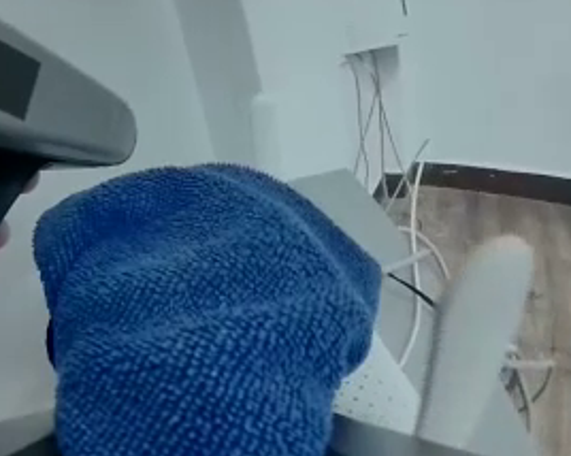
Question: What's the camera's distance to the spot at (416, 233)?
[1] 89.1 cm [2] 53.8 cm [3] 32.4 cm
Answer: [1] 89.1 cm

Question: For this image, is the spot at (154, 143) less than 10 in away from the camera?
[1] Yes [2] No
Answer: [2] No

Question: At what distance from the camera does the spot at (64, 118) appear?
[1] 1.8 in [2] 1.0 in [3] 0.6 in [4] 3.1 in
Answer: [4] 3.1 in

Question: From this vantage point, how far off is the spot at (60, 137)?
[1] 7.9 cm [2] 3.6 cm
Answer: [1] 7.9 cm

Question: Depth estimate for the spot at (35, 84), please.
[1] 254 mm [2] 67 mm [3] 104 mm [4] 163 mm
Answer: [2] 67 mm

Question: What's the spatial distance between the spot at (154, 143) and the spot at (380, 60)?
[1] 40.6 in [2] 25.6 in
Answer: [2] 25.6 in

